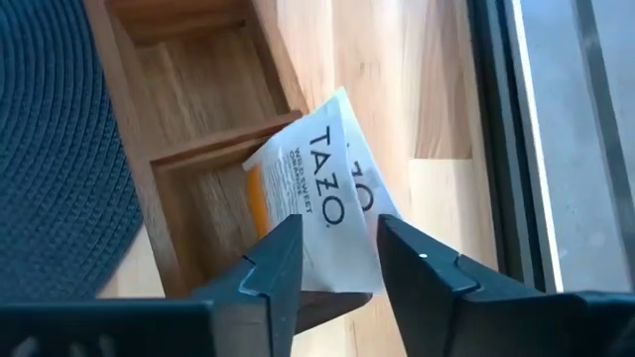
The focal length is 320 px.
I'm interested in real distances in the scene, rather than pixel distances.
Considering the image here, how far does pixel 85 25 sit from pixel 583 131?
31.5 centimetres

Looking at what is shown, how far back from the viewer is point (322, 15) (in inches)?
8.30

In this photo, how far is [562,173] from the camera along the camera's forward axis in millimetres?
196

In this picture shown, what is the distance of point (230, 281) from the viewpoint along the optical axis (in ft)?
0.21

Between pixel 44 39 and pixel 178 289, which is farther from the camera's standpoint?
pixel 44 39

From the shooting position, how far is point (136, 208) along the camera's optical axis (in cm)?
17.3

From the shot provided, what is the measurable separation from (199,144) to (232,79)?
0.199 ft

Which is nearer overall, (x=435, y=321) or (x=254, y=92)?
(x=435, y=321)

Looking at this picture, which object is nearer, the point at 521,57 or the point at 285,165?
the point at 285,165

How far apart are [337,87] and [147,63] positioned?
11.1cm

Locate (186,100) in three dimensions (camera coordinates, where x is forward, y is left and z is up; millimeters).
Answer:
(181, 73, 44)

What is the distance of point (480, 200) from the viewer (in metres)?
0.20

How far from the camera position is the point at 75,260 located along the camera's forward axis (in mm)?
165

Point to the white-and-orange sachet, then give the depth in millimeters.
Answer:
(317,202), 116 millimeters

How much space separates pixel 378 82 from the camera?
8.16 inches

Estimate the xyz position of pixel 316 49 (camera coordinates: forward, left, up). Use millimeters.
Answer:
(206, 0, 83)

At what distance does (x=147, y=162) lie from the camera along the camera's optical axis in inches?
5.31

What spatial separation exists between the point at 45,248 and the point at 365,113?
0.19 metres
